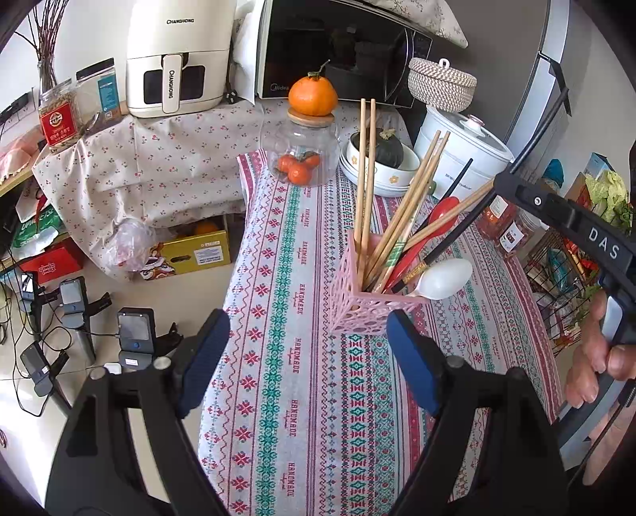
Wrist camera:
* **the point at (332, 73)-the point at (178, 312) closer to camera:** The point at (332, 73).
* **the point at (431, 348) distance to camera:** 7.8 centimeters.
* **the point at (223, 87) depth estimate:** 44.1 centimeters.
